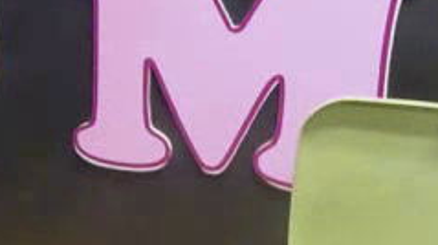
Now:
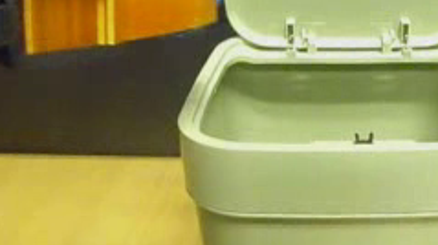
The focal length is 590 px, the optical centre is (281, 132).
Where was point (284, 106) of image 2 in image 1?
out of view
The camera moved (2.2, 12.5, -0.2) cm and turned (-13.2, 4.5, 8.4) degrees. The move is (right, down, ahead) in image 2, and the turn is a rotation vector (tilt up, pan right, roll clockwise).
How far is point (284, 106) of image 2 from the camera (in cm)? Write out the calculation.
Same point in image 1: out of view, so can't triangulate
Depth by eye ≈ 49.7 cm
